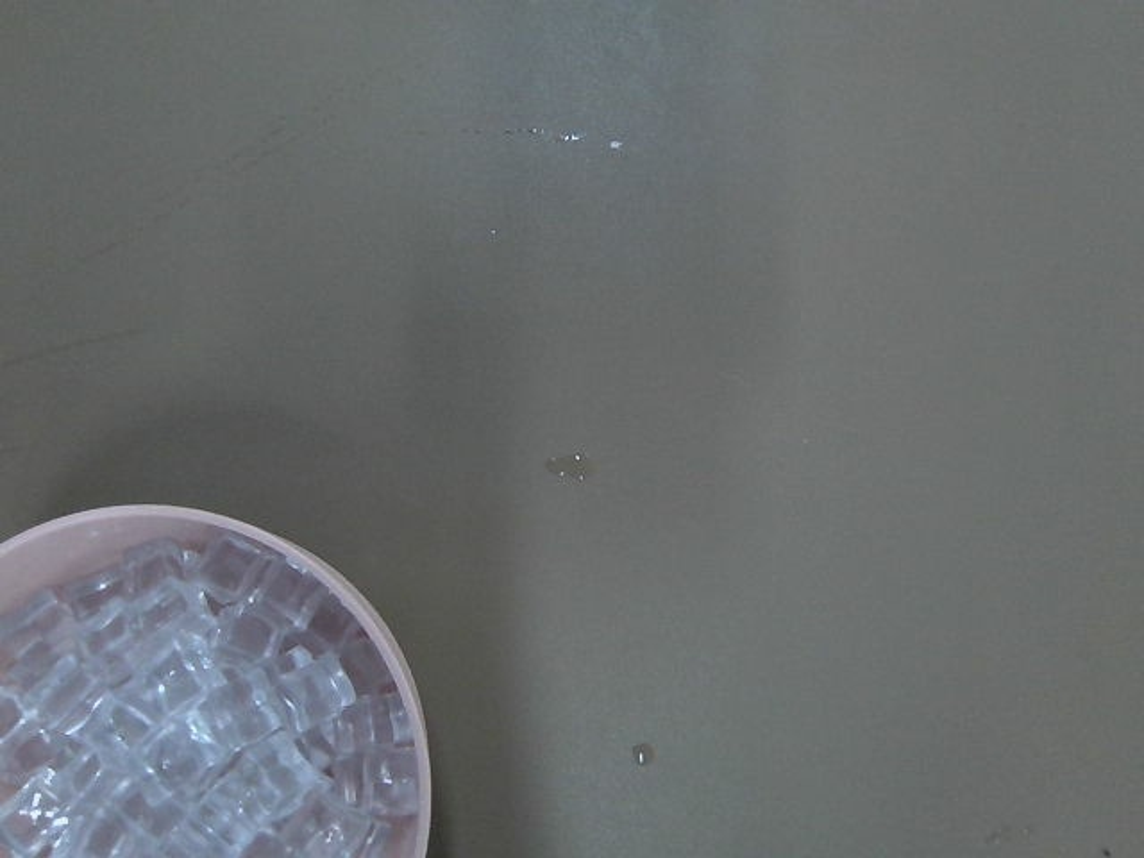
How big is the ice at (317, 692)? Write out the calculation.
Physical size: about 2.5 cm
Endpoints: (286, 706), (347, 679)
Size in the image = sqrt((347 - 286)^2 + (706 - 679)^2) = 67 px
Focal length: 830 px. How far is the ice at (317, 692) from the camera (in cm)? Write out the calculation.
Depth = focal length * physical size / size in the image = 830 * 2.5 / 67 = 31.0 cm
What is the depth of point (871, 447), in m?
0.380
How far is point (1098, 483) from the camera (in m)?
0.378
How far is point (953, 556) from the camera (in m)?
0.377
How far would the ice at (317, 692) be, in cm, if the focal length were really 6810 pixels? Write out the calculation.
Depth = focal length * physical size / size in the image = 6810 * 2.5 / 67 = 254.1 cm
